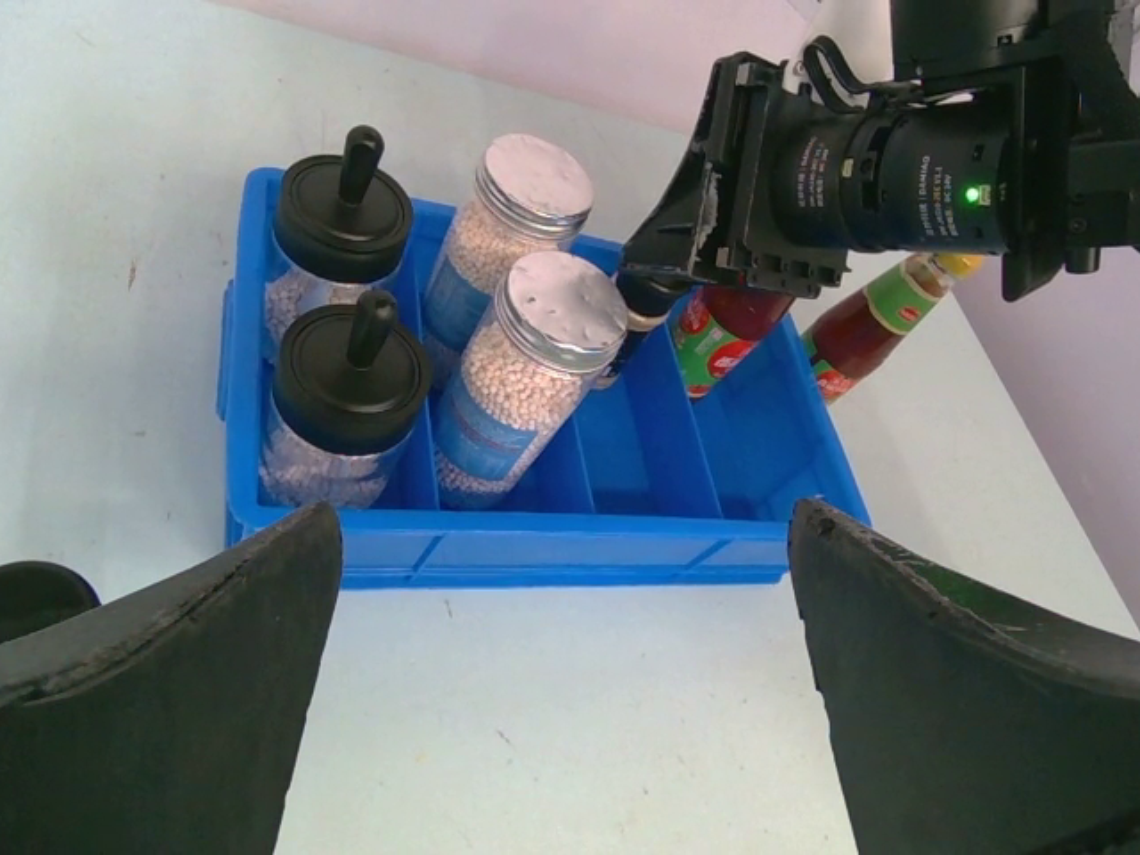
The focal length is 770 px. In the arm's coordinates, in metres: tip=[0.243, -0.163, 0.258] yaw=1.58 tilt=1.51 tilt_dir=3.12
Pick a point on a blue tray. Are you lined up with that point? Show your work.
Blue tray: pixel (665, 481)
Spot straight below the gripper: (317, 772)
Gap right in the image ≈ 0.175 m
Gap up in the image ≈ 0.178 m
Image right, in the arm's axes = (cos(yaw), sin(yaw)) = (cos(1.58), sin(1.58)) = (-0.009, 1.000)
Image up, in the arm's axes = (-sin(yaw), cos(yaw)) = (-1.000, -0.009)
Move = gap right · image right + gap up · image up = 0.175 · (-0.009, 1.000) + 0.178 · (-1.000, -0.009) = (-0.180, 0.173) m
Target = tip + move = (0.243, -0.163) + (-0.180, 0.173) = (0.063, 0.010) m
Distance to move = √((-0.180)² + 0.173²) = 0.250 m
Lined up (within 0.02 m)? 0.250 ≥ 0.02, so no
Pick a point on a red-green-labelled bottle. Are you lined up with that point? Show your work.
Red-green-labelled bottle: pixel (864, 325)
Spot straight below the gripper: (317, 772)
Gap right in the image ≈ 0.273 m
Gap up in the image ≈ 0.269 m
Image right, in the arm's axes = (cos(yaw), sin(yaw)) = (cos(1.58), sin(1.58)) = (-0.009, 1.000)
Image up, in the arm's axes = (-sin(yaw), cos(yaw)) = (-1.000, -0.009)
Move = gap right · image right + gap up · image up = 0.273 · (-0.009, 1.000) + 0.269 · (-1.000, -0.009) = (-0.271, 0.271) m
Target = tip + move = (0.243, -0.163) + (-0.271, 0.271) = (-0.028, 0.108) m
Distance to move = √((-0.271)² + 0.271²) = 0.383 m
Lined up (within 0.02 m)? 0.383 ≥ 0.02, so no
